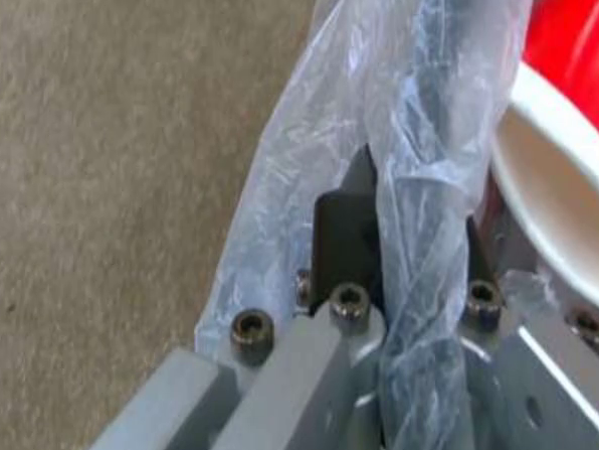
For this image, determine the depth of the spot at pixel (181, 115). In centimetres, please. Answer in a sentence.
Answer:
Measured from the camera, the spot at pixel (181, 115) is 41.4 cm away.
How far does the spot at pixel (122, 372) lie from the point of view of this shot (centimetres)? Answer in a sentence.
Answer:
The spot at pixel (122, 372) has a depth from the camera of 36.1 cm.
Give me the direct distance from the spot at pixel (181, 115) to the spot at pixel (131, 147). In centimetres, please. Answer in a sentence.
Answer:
As the crow flies, the spot at pixel (181, 115) to the spot at pixel (131, 147) is 4.4 cm.
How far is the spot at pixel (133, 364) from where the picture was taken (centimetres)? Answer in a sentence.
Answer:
From the viewpoint of this photo, the spot at pixel (133, 364) is 36.3 cm away.
